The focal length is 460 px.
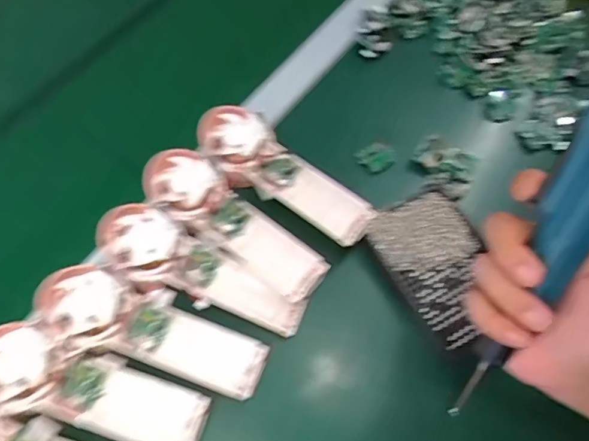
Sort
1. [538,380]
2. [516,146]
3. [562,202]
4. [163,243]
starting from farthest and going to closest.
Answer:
[516,146], [163,243], [538,380], [562,202]

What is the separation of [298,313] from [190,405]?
112mm

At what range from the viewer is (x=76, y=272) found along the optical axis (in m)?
0.356

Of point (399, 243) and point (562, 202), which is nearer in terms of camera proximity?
point (562, 202)

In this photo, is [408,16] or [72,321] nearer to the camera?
[72,321]

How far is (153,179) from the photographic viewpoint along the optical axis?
0.400 meters

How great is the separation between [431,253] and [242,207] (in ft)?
0.559

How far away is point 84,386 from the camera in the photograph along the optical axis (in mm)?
333

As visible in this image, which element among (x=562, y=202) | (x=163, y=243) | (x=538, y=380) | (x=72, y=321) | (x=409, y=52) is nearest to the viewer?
(x=562, y=202)

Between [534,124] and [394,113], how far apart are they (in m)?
0.146

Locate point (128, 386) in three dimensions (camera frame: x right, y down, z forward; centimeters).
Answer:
(-12.5, 12.5, 33.6)

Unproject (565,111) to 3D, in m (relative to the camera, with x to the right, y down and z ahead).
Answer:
(0.275, -0.111, 0.486)

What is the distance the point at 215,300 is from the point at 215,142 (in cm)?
15.0

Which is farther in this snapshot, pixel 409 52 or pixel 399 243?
pixel 409 52

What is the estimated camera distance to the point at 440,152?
467mm

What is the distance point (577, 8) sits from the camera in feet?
1.754

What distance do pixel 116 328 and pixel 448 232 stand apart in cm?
29.4

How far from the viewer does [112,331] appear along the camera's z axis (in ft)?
1.170

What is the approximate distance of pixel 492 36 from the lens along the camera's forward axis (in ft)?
1.709

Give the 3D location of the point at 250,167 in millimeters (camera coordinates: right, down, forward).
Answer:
(-41, -49, 422)

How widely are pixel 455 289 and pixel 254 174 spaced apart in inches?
7.94

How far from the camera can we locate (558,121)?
48.3 centimetres

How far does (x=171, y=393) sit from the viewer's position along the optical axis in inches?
13.26
